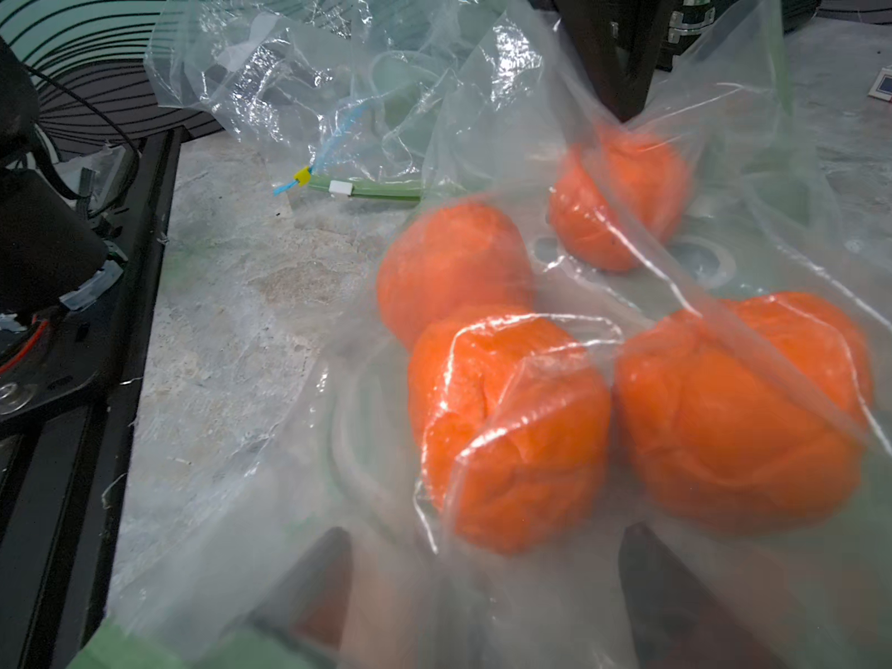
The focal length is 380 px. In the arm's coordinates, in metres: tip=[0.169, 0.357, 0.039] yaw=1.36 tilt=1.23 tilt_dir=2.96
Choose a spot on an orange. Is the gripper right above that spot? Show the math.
Orange: at (703, 430)
Where the gripper would land: (490, 582)
Error right in the image ≈ 0.060 m
Error up in the image ≈ 0.023 m
Image right, in the arm's axes = (cos(yaw), sin(yaw)) = (cos(1.36), sin(1.36)) = (0.209, 0.978)
Image up, in the arm's axes = (-sin(yaw), cos(yaw)) = (-0.978, 0.209)
Move = error right · image right + error up · image up = 0.060 · (0.209, 0.978) + 0.023 · (-0.978, 0.209) = (-0.010, 0.063) m
Target = tip + move = (0.169, 0.357) + (-0.010, 0.063) = (0.159, 0.420) m
Length of the move = √((-0.010)² + 0.063²) = 0.064 m
Lined up (within 0.02 m)? 0.064 ≥ 0.02, so no
